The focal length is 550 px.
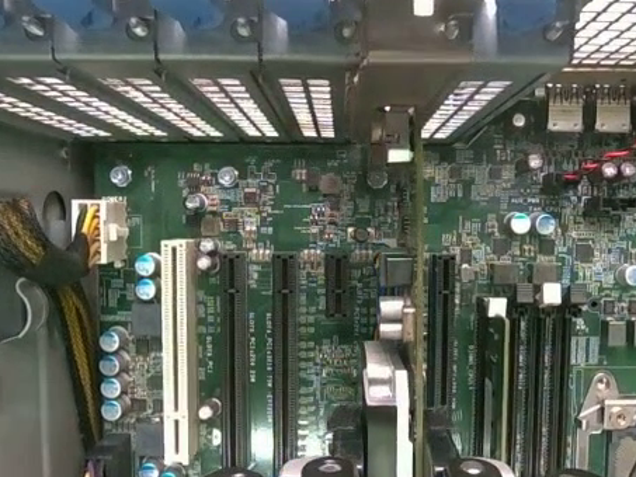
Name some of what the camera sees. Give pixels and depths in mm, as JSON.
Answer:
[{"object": "gpu", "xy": [391, 437], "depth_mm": 127}]

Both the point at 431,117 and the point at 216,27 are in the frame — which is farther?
the point at 431,117

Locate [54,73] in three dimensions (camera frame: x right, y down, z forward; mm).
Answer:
(-57, -36, 125)

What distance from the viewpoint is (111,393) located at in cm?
21.9

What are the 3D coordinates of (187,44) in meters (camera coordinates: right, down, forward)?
(-0.026, -0.038, 0.113)

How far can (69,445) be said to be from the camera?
0.711 feet

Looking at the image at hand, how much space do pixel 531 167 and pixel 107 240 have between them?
0.525 ft

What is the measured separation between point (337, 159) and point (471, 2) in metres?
0.115

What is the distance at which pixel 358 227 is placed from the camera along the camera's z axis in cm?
22.0

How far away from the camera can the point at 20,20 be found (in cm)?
11.3

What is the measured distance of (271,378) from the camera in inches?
8.82

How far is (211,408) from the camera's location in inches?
8.48

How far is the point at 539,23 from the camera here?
0.103m

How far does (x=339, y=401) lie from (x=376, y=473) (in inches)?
3.82

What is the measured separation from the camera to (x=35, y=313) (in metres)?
0.182

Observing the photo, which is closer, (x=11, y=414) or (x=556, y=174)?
(x=11, y=414)

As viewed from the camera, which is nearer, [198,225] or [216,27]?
[216,27]

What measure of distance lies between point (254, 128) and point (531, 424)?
0.519 ft
